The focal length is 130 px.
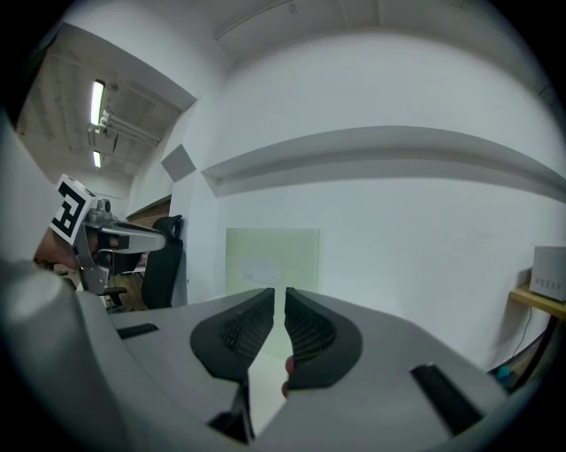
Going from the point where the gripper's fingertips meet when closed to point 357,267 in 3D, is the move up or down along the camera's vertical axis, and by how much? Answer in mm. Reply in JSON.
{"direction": "down", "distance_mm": 139}

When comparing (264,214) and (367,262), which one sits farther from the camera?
(264,214)

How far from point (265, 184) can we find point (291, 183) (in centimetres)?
16.1

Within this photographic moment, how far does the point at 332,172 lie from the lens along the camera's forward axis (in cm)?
61.4

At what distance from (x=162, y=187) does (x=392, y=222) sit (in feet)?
6.659

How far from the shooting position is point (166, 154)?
0.762m

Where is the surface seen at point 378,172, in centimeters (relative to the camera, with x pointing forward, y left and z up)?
(52.3, -44.4, 23.9)

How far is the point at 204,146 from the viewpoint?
81.8 cm

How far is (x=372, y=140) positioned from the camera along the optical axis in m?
0.479

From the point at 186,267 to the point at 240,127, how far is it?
0.924 metres

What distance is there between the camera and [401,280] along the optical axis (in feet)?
1.415

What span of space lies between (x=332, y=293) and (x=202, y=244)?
0.835 meters

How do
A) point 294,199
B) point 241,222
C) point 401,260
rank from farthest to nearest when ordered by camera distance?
point 241,222
point 294,199
point 401,260

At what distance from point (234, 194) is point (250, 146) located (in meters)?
0.350

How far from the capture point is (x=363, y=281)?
50.0 centimetres

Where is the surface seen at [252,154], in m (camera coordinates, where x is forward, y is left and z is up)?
(0.659, 0.167, 0.369)

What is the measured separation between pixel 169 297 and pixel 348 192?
1.059 metres

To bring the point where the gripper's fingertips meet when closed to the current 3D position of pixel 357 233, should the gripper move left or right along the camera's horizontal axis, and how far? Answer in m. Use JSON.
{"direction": "right", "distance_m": 0.330}

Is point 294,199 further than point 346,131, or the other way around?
point 294,199

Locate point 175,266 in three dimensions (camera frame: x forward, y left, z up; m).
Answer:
(0.576, 0.573, -0.226)

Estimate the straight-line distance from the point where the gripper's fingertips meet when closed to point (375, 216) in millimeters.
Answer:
581

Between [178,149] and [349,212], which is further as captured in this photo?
[178,149]

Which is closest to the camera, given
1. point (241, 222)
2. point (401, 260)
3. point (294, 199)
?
point (401, 260)

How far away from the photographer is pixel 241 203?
2.692 ft

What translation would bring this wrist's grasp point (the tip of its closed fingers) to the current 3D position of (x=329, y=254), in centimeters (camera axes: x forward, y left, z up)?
(46.9, -21.3, -8.8)

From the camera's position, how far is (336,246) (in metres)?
0.567

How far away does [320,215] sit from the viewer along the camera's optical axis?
61.4 centimetres
